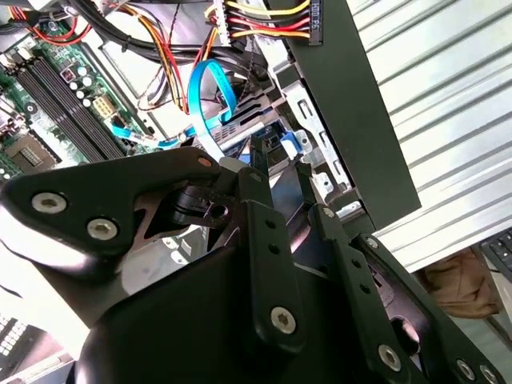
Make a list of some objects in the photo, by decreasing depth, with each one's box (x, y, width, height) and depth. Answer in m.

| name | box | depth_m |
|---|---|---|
| brown fabric bag | [416, 249, 83, 69] | 0.785 |
| black keyboard | [480, 230, 32, 52] | 0.540 |
| green motherboard | [0, 36, 154, 149] | 0.319 |
| black RAM module | [6, 57, 120, 105] | 0.308 |
| blue flat cable | [111, 125, 68, 24] | 0.294 |
| blue flat cable | [186, 59, 51, 102] | 0.192 |
| black power connector | [309, 0, 14, 46] | 0.152 |

